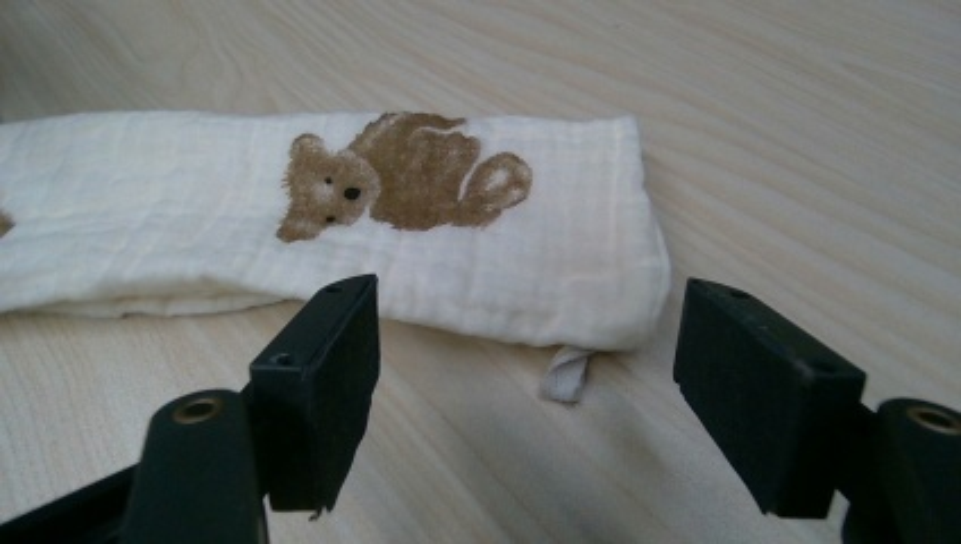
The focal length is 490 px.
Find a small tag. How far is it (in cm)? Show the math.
Location: (563, 375)
Endpoints: (557, 400), (574, 348)
Apparent span = √((574 − 557)² + (400 − 348)²) = 55 px
Physical span ≈ 1.5 cm
Distance from the camera = focal length × physical span / apparent span = 490 × 1.5 / 55 = 13.4 cm
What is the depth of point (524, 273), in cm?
14.1
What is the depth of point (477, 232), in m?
0.149
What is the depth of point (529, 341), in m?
0.134
